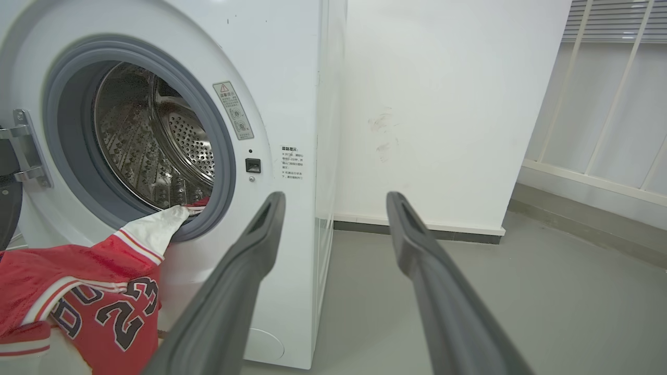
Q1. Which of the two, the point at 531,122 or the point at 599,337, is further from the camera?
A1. the point at 531,122

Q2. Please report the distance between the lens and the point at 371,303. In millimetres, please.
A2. 767 millimeters

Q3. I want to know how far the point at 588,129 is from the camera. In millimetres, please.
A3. 1145 millimeters

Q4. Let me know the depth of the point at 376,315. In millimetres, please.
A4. 729 millimeters

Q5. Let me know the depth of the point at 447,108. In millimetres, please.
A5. 882 millimeters

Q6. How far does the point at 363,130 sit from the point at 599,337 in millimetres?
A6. 926 millimeters

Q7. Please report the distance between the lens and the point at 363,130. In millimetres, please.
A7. 952 millimeters

